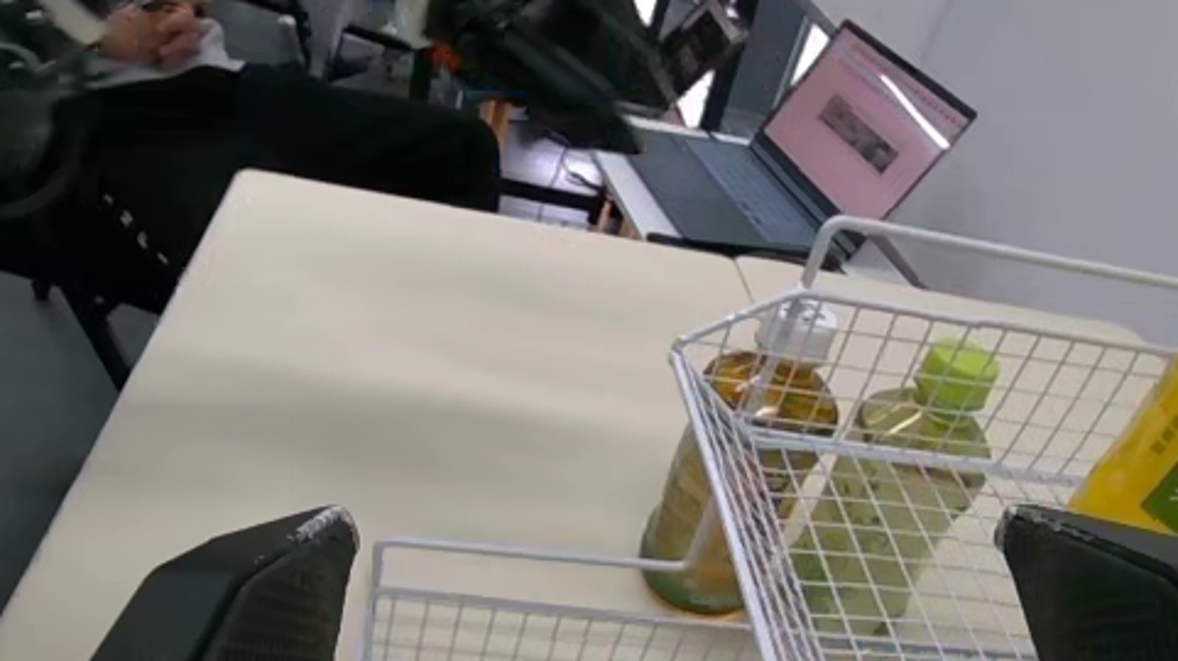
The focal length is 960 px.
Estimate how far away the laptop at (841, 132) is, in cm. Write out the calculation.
Actual span ≈ 35.3 cm
Endpoints: (674, 224), (934, 83)
Apparent span = √((934 − 674)² + (224 − 83)²) = 296 px
Distance = focal length × actual span ÷ apparent span = 960 × 35.3 ÷ 296 = 114.5 cm
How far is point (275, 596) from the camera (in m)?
0.079
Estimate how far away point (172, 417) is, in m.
0.464
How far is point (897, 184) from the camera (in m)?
1.103
